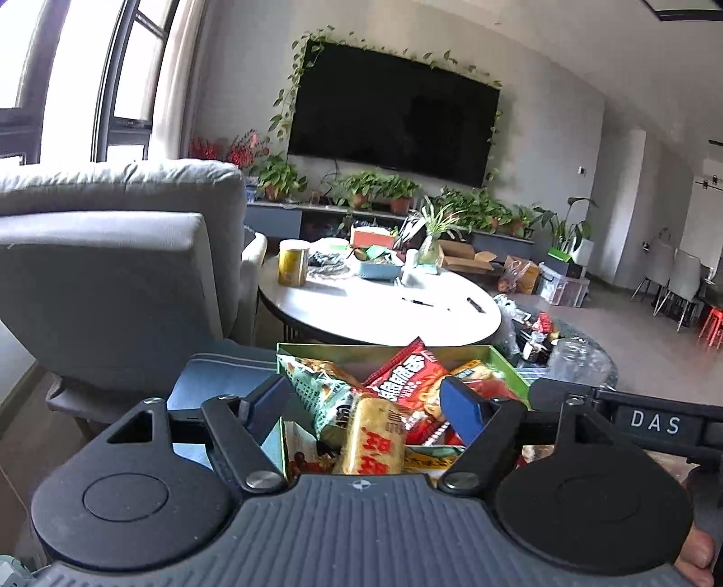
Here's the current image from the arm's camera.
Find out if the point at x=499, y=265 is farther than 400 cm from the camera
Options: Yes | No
No
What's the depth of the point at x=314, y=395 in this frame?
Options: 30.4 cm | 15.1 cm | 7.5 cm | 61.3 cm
30.4 cm
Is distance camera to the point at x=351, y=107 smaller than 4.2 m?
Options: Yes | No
Yes
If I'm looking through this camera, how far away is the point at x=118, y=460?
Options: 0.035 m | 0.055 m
0.055 m
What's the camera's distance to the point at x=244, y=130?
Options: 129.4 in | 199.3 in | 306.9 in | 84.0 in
84.0 in
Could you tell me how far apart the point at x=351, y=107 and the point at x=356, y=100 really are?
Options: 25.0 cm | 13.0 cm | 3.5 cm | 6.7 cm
6.7 cm
